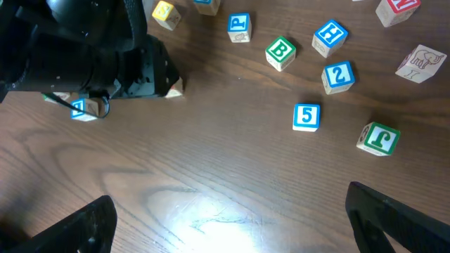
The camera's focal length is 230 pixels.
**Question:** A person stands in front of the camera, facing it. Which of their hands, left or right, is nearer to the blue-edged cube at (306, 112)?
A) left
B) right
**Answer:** A) left

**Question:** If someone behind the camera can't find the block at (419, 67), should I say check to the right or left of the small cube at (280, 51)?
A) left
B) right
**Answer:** B) right

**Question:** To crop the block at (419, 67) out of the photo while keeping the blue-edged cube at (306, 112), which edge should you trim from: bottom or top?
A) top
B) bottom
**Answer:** A) top

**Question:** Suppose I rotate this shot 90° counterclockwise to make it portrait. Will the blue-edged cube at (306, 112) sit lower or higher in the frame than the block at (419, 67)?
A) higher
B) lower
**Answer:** B) lower

